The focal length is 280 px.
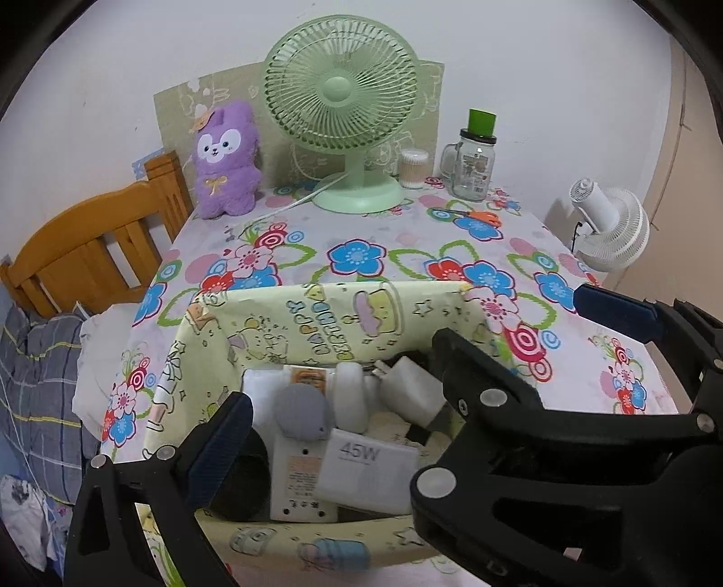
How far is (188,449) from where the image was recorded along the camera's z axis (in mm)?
67

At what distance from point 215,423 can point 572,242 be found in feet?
2.85

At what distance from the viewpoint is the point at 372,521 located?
107 mm

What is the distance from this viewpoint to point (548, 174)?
60.1 cm

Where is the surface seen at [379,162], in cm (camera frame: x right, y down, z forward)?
(3.3, -33.5, 54.1)

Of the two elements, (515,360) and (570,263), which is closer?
(515,360)

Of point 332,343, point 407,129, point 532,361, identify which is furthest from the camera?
point 407,129

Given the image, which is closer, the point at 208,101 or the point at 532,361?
the point at 532,361

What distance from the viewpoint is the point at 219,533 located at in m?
0.08

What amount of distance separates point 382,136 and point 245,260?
0.851 ft

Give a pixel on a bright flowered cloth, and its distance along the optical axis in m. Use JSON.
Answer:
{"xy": [362, 253], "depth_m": 0.361}

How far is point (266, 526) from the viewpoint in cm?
9.7

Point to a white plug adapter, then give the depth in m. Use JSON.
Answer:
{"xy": [408, 387], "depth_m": 0.184}

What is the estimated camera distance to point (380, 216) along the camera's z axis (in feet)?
1.41

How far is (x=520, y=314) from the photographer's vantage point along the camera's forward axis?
0.29 m

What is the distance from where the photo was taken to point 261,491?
0.14 meters

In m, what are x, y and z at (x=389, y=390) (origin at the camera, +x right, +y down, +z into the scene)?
(0.017, 0.052, 0.186)

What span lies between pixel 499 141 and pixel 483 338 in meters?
0.64

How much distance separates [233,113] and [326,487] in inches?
22.19
